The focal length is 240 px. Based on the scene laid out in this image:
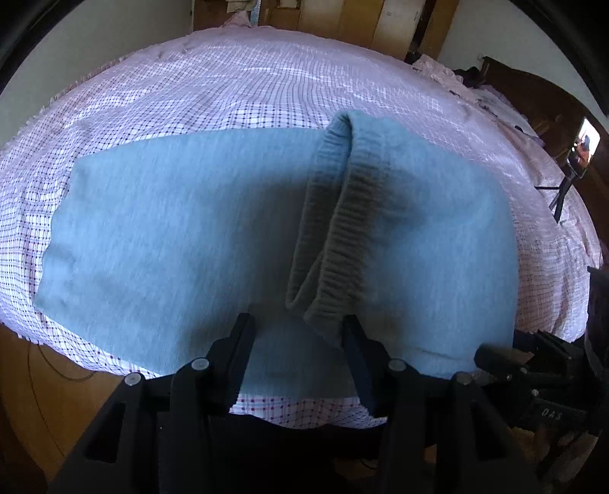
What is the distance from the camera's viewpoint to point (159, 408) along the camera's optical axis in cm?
5.7

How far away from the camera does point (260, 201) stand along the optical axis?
0.464 ft

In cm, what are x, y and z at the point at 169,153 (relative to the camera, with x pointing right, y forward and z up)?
(-9.8, 14.1, 7.1)

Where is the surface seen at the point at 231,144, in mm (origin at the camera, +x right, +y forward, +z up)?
(-53, 153, 76)

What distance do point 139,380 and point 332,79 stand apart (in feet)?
1.394

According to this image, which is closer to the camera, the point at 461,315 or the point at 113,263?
the point at 113,263

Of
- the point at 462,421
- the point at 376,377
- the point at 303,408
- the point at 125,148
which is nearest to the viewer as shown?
the point at 462,421

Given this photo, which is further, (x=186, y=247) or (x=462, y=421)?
(x=186, y=247)

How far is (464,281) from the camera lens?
0.146m

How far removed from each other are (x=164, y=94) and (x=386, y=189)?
0.899 ft

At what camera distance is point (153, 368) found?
0.094 m

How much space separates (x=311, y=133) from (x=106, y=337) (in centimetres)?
20.1

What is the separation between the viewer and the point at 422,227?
0.461ft

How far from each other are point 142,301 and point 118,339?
0.028m

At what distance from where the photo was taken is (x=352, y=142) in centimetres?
12.7

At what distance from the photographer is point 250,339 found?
0.098 m

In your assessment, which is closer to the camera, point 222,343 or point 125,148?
point 222,343

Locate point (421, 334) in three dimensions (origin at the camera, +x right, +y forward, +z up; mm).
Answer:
(76, 128, -55)

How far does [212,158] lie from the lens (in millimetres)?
146

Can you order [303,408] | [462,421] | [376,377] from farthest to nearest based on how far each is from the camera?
[303,408] → [376,377] → [462,421]

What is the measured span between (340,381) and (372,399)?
53 mm

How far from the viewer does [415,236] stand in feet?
0.454

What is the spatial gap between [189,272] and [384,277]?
0.110 metres
